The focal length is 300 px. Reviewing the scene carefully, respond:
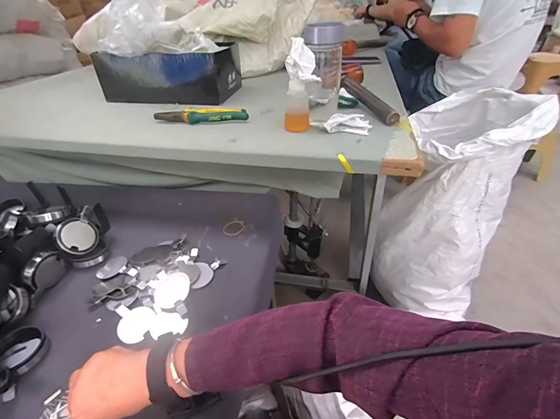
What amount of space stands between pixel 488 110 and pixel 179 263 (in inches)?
33.93

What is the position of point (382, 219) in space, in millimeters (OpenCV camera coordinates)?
(314, 32, 926)

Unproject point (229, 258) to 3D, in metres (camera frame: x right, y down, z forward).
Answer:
(-0.096, 0.093, 0.573)

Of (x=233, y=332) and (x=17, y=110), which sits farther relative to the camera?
(x=17, y=110)

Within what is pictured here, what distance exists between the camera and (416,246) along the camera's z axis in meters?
0.82

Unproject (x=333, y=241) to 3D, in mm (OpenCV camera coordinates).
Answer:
(240, 144, 1357)

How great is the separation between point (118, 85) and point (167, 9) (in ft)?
1.04

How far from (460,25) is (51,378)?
1.32 meters

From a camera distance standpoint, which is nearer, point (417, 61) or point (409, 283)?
point (409, 283)

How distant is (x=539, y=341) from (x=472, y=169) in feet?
1.95

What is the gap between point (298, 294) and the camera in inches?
42.55

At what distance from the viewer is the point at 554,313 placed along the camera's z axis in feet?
3.28

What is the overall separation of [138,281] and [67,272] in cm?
14.5

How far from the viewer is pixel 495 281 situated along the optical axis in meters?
1.10

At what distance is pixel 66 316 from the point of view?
485 mm

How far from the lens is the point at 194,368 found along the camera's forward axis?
315 millimetres

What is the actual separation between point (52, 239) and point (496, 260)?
1.40 meters

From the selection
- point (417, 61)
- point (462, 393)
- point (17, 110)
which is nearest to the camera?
point (462, 393)

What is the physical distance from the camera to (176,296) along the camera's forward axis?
499 millimetres

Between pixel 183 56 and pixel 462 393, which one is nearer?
pixel 462 393

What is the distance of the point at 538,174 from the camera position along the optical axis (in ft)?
5.32

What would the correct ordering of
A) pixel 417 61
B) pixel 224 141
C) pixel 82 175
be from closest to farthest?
pixel 224 141, pixel 82 175, pixel 417 61

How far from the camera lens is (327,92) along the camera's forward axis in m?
0.59
